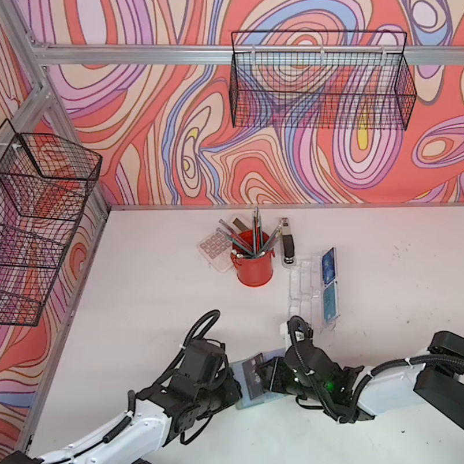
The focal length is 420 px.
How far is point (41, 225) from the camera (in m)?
0.954
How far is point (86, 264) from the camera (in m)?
1.155
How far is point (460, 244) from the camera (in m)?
1.163
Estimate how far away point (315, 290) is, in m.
0.968
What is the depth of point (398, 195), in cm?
127.5
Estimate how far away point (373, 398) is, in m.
0.646
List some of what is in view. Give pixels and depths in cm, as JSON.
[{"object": "pink calculator", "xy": [217, 246], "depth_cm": 112.4}, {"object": "red pen cup", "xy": [253, 253], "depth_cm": 104.2}]
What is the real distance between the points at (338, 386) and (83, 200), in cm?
58.3
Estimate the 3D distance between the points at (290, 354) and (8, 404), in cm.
58.1
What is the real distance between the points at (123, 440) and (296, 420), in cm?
40.9
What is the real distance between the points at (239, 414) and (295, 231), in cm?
53.0
